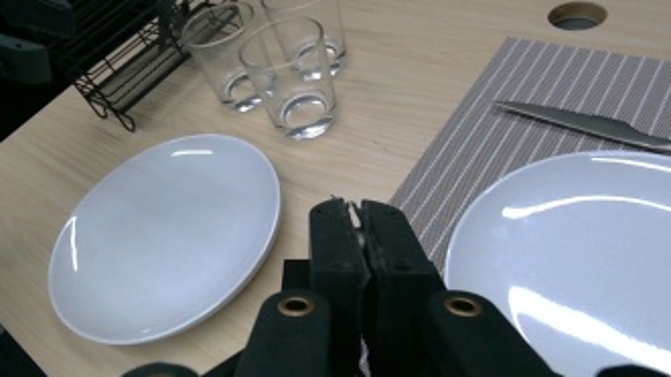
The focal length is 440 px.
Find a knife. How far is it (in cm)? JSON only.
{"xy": [609, 128], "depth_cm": 32.6}
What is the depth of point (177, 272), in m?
0.347
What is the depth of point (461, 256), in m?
0.282
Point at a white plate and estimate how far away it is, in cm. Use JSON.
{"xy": [163, 244], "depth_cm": 37.0}
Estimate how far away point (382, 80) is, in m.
0.435
